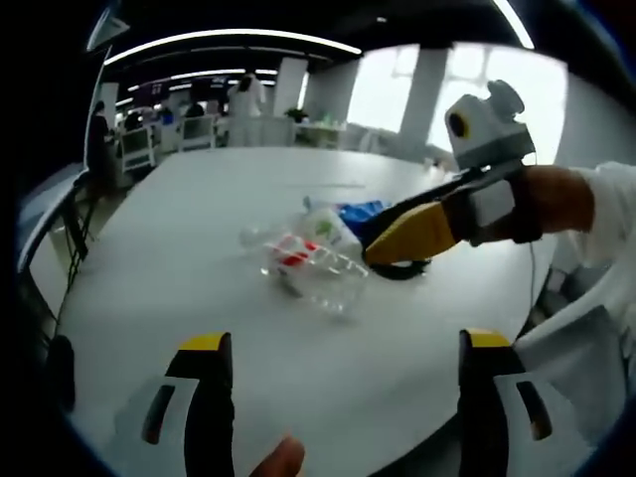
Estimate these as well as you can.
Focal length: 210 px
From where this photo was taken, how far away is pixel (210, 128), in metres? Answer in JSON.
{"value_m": 1.85}

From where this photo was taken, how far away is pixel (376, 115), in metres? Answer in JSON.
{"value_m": 3.30}

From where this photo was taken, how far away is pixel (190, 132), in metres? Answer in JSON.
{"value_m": 1.73}

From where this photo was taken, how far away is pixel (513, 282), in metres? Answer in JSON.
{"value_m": 0.36}

